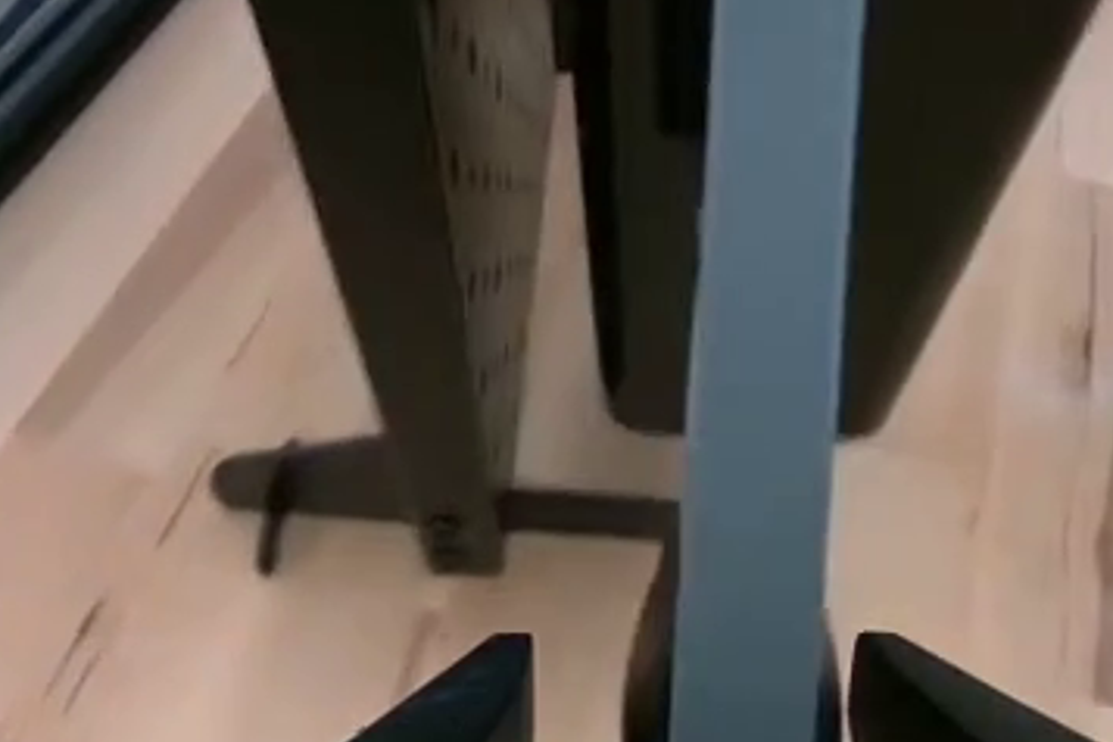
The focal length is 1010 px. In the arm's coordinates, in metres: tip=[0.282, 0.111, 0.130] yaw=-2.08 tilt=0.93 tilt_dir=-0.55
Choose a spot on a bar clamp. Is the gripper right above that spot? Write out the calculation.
Bar clamp: pixel (756, 403)
Spot straight below the gripper: (716, 682)
Offset right in the image ≈ -0.002 m
Offset up in the image ≈ 0.003 m
Image right, in the arm's axes = (cos(yaw), sin(yaw)) = (cos(-2.08), sin(-2.08)) = (-0.487, -0.873)
Image up, in the arm's axes = (-sin(yaw), cos(yaw)) = (0.873, -0.487)
Move = offset right * image right + offset up * image up = -0.002 * (-0.487, -0.873) + 0.003 * (0.873, -0.487) = (0.004, 0.000) m
Target = tip + move = (0.282, 0.111) + (0.004, 0.000) = (0.286, 0.111) m
Distance to move = sqrt(0.004^2 + 0.000^2) = 0.004 m
Lined up (within 0.02 m)? 0.004 < 0.02, so yes
